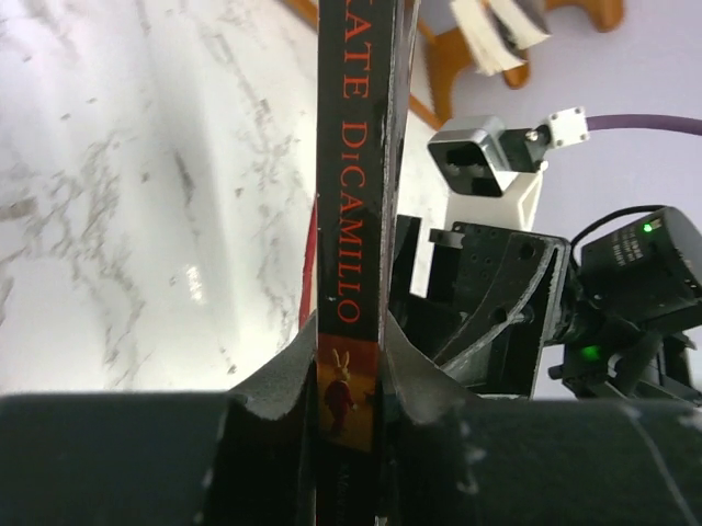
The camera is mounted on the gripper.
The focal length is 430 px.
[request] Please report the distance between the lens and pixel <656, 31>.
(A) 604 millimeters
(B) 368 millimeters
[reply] A
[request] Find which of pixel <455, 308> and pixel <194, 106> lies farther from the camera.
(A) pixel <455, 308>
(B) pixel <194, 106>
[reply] B
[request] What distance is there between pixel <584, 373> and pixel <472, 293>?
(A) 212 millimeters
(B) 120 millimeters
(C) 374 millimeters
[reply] B
